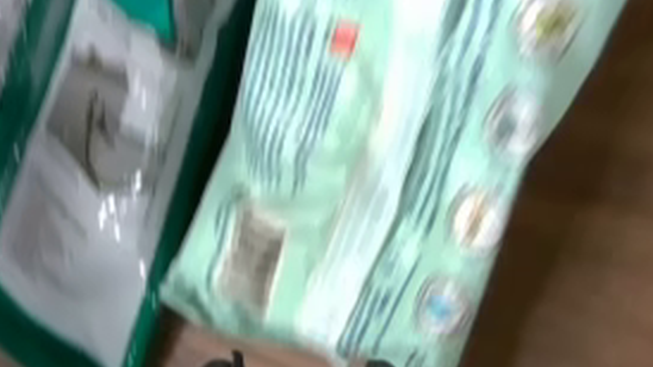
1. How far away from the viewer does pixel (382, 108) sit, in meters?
Depth: 0.156 meters.
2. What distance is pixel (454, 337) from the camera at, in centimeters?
Around 15.6 centimeters.
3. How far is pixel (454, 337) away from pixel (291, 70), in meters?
roughly 0.064 meters
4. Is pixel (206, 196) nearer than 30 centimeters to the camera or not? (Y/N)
Y.
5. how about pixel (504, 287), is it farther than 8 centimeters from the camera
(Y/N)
Y.
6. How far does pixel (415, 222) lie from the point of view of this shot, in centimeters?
The camera is 15.6 centimeters from pixel (415, 222).
